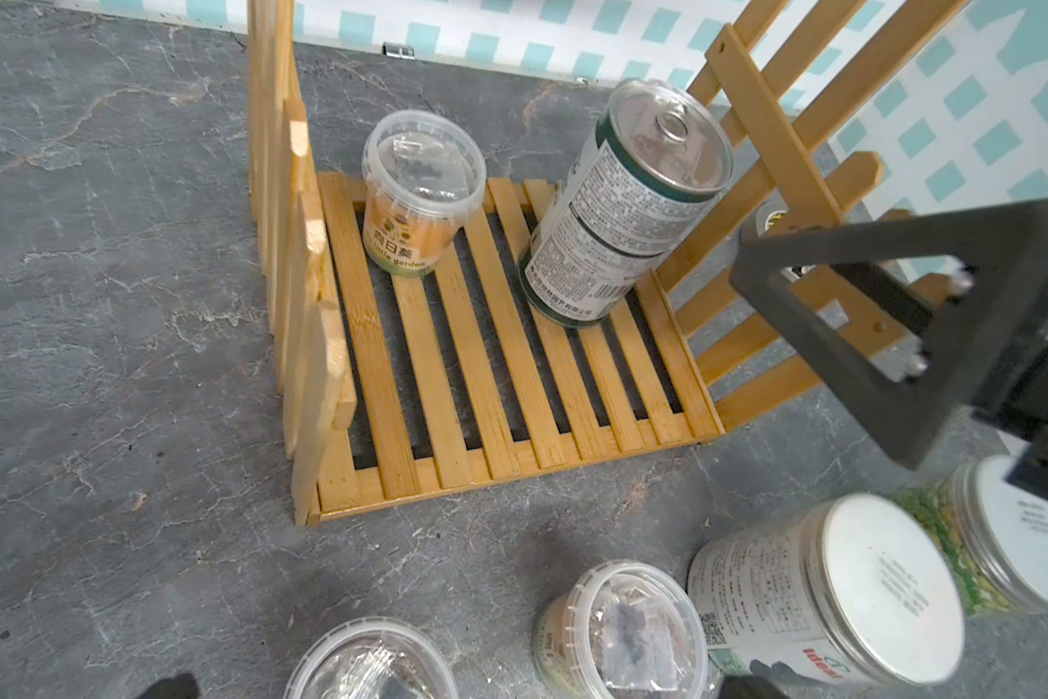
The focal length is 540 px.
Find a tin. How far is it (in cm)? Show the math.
Pixel: (654, 164)
Endpoints: (568, 177), (681, 241)
Span in the image = √((681 - 568)² + (241 - 177)²) = 130 px
Actual span ≈ 7.0 cm
Depth = focal length · actual span / span in the image = 540 · 7.0 / 130 = 29.1 cm
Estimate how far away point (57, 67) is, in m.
0.35
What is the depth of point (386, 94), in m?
0.43
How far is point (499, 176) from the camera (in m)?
0.44
